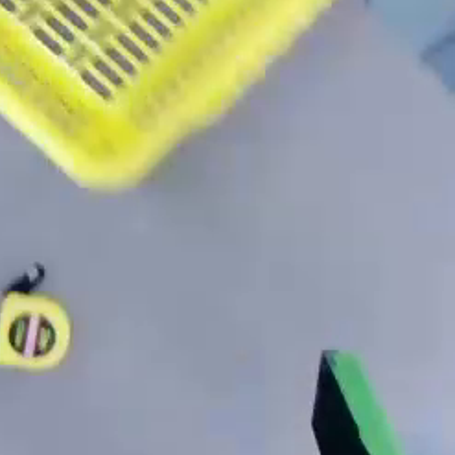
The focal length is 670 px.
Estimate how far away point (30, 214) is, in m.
0.565
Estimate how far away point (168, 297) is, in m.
0.552
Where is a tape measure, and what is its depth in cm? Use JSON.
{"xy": [32, 330], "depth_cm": 55.7}
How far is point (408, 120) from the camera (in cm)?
51.3
